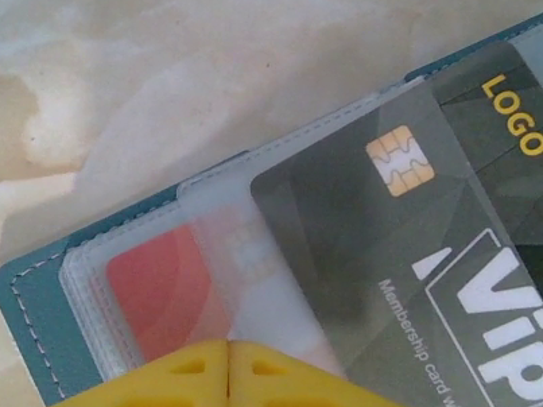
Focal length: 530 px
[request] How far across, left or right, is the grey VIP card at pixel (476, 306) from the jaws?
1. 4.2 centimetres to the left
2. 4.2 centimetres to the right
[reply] 2. 4.2 centimetres to the right
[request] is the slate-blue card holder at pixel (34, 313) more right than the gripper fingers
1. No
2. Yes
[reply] 1. No
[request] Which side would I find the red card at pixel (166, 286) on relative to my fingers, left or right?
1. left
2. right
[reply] 1. left
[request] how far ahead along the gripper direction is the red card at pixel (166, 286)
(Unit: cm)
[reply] 0.9 centimetres
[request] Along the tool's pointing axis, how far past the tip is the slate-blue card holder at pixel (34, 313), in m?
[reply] 0.006 metres
